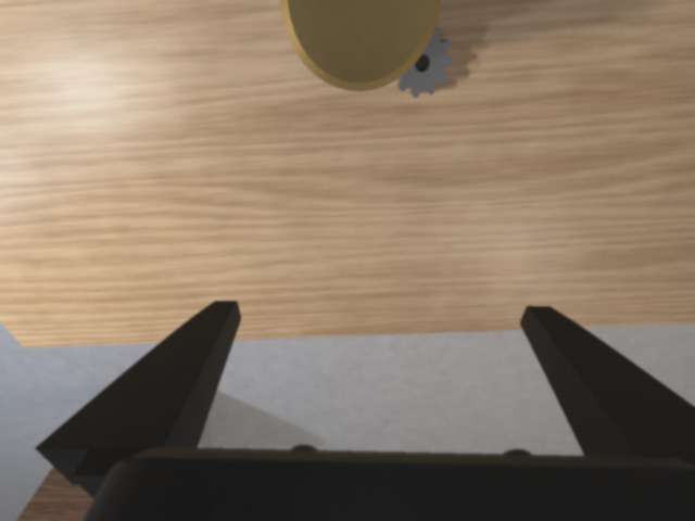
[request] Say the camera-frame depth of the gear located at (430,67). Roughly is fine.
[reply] Approximately 238 mm.
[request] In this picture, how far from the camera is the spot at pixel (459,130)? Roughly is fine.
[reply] I'd estimate 278 mm.
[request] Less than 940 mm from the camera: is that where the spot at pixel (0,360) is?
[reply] no
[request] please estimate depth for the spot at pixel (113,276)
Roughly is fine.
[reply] It's about 370 mm away.
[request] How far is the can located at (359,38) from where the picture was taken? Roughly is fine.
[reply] I'd say 140 mm.
